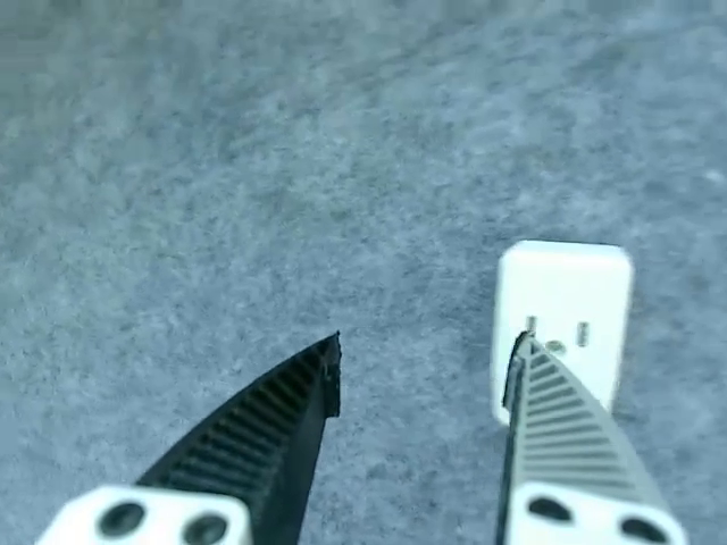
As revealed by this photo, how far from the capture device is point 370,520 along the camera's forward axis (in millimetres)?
193

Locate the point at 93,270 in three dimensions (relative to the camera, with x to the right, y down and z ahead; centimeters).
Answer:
(-12.3, -0.2, 23.5)

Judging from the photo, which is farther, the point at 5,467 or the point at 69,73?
the point at 5,467

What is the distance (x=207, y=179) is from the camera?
19.5 cm

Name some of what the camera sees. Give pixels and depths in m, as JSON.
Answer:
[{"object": "white outlet socket", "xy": [563, 307], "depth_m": 0.143}]

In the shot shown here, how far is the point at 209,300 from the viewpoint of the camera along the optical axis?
8.15 inches

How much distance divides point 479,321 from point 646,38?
0.281ft

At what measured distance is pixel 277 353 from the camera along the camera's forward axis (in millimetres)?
197

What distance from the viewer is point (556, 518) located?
0.243ft

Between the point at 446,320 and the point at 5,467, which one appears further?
the point at 5,467

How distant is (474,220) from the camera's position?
15.2 cm

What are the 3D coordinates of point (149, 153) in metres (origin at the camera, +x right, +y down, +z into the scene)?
(-0.085, -0.048, 0.206)

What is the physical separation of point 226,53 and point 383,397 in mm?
132

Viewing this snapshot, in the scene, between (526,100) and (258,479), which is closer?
(258,479)

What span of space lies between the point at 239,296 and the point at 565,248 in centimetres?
12.0

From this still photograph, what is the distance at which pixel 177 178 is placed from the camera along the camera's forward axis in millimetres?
201

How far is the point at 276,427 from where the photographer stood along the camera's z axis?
0.318ft

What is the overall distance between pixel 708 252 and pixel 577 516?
8.8cm
